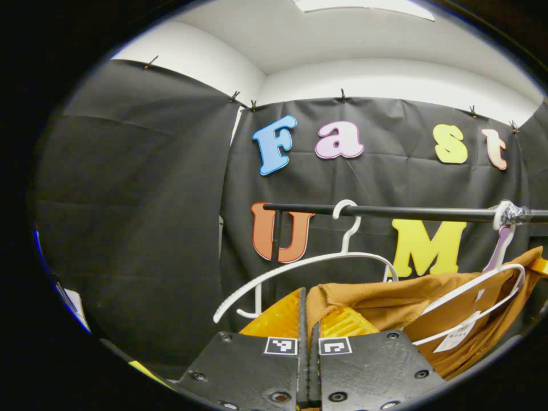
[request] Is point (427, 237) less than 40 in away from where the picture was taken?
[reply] Yes.
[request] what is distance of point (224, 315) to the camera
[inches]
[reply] About 31.8 in.
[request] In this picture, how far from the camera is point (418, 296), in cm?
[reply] About 10.4 cm.
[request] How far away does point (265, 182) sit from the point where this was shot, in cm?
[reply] About 87.9 cm.
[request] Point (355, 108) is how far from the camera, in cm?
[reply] About 72.7 cm.
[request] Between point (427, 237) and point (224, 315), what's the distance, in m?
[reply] About 1.068 m.
